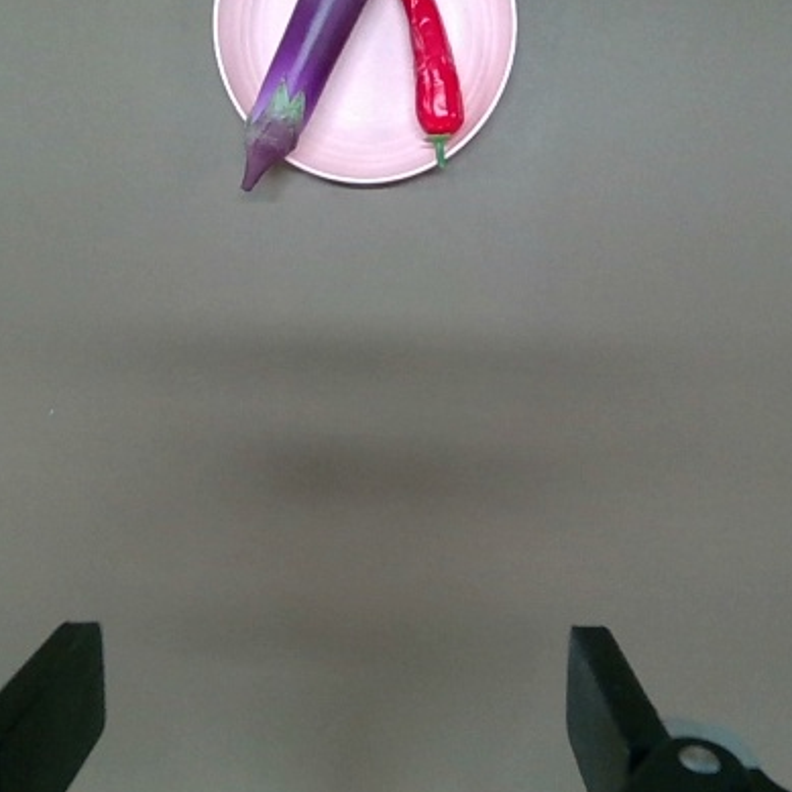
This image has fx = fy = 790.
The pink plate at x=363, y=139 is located forty-three centimetres from the end effector's fingertips.
